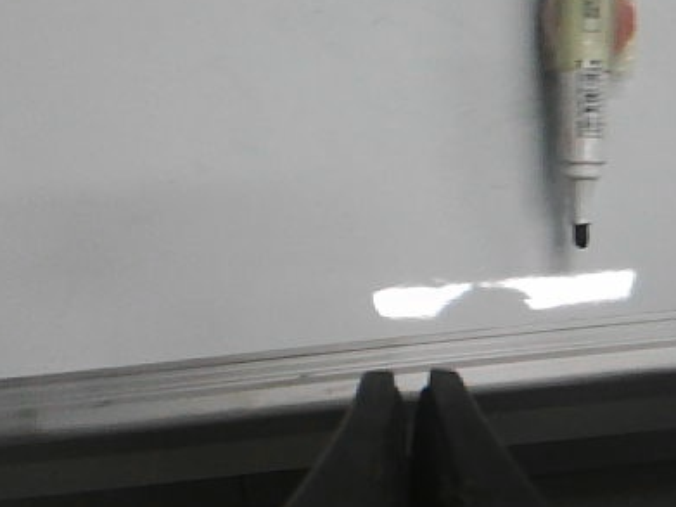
(1) Need depth of the spot at [142, 180] from the camera. [centimetres] Just the number.
Solution: 27.2
(2) How far back from the lens is the spot at [386, 16]? [centimetres] Just the number.
Solution: 27.2
(3) The spot at [320, 424] — depth? [centimetres] Just the number.
Solution: 26.5
